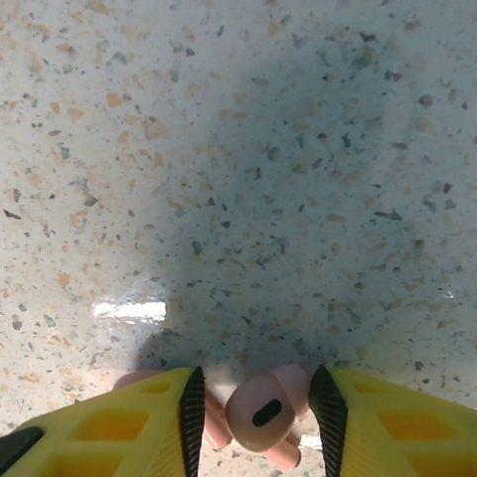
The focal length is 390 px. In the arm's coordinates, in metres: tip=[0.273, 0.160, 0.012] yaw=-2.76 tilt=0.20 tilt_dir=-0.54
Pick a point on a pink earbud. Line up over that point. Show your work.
Pink earbud: at (263, 409)
Where the gripper would land: (260, 387)
Offset right in the image ≈ 0.002 m
Offset up in the image ≈ 0.000 m
Image right, in the arm's axes = (cos(yaw), sin(yaw)) = (cos(-2.76), sin(-2.76)) = (-0.928, -0.372)
Image up, in the arm's axes = (-sin(yaw), cos(yaw)) = (0.372, -0.928)
Move = offset right * image right + offset up * image up = 0.002 * (-0.928, -0.372) + 0.000 * (0.372, -0.928) = (-0.002, -0.001) m
Goal = tip + move = (0.273, 0.160) + (-0.002, -0.001) = (0.271, 0.159) m
Distance to move = sqrt((-0.002)^2 + (-0.001)^2) = 0.002 m
Lined up already (within 0.02 m)? 0.002 < 0.02, so yes
